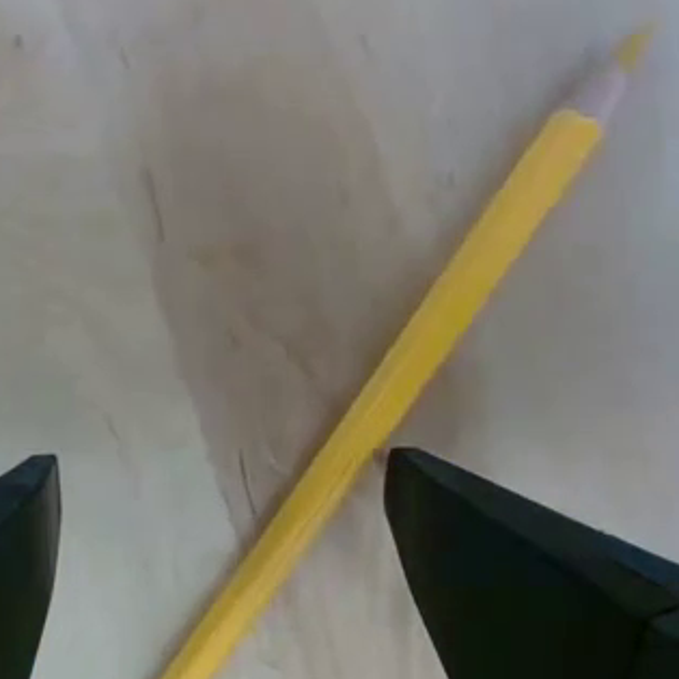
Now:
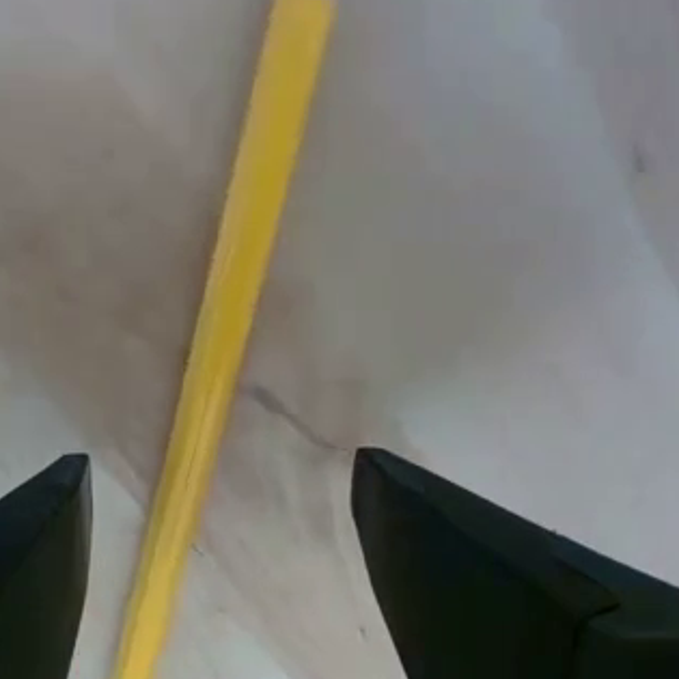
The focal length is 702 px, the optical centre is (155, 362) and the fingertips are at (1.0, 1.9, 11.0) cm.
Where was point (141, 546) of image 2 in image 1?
[224, 582]
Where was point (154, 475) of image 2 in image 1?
[265, 512]
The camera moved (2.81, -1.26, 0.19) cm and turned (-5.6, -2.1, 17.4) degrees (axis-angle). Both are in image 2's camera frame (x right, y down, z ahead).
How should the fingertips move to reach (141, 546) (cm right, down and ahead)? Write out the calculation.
Same point in image 1: (224, 582)
Lens distortion: small
Corrected for the turn = (224, 582) rotated by (5.6, 2.1, -17.4) degrees = (299, 477)
Disparity in x = 299 - 141 = 158 px
Pixels from centre = 299 - 155 = 144 px
Depth = (focal length * move right - pixels from centre * move ahead) / disparity = (702 * 2.81 - 144 * 0.19) / 158 = (1972.62 - 27.36) / 158 = 1945.26 / 158 = 12.3 cm
Right of the camera = (x - centre x) * depth / focal length = (141 - 155) * 12.3 / 702 = -0.2 cm
Down from the camera = (y - centre y) * depth / focal length = (546 - 362) * 12.3 / 702 = 3.2 cm
Offset = (right, down, depth) - fingertips = (-0.2, 3.2, 12.3) - (1.0, 1.9, 11.0) = (-1.2, 1.3, 1.3) cm
Would the fingertips close on that exact spot? maybe
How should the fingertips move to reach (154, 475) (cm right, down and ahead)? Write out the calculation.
Same point in image 1: (265, 512)
Lens distortion: small
Corrected for the turn = (265, 512) rotated by (5.6, 2.1, -17.4) degrees = (319, 400)
Disparity in x = 319 - 154 = 165 px
Pixels from centre = 319 - 155 = 164 px
Depth = (focal length * move right - pixels from centre * move ahead) / disparity = (702 * 2.81 - 164 * 0.19) / 165 = (1972.62 - 31.16) / 165 = 1941.46 / 165 = 11.8 cm
Right of the camera = (x - centre x) * depth / focal length = (154 - 155) * 11.8 / 702 = 0.0 cm
Down from the camera = (y - centre y) * depth / focal length = (475 - 362) * 11.8 / 702 = 1.9 cm
Offset = (right, down, depth) - fingertips = (0.0, 1.9, 11.8) - (1.0, 1.9, 11.0) = (-1.0, 0.0, 0.8) cm
Would the fingertips close on that exact spot? maybe
